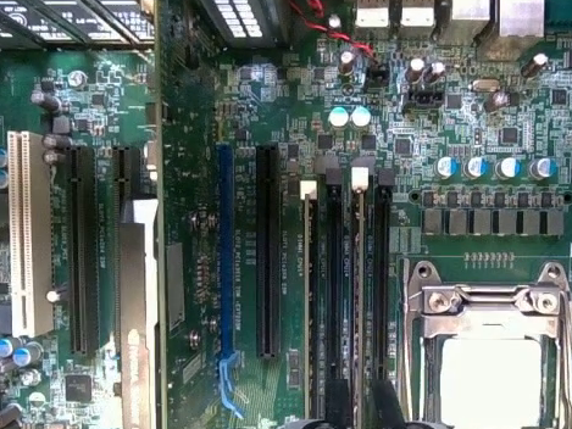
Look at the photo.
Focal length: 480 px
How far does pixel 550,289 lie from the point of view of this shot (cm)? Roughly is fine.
About 19 cm
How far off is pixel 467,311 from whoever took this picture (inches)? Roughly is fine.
About 8 in
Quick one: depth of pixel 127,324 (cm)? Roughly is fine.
About 14 cm
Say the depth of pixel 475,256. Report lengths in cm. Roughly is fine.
About 20 cm
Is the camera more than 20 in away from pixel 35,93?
Nope
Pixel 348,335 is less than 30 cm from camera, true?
Yep
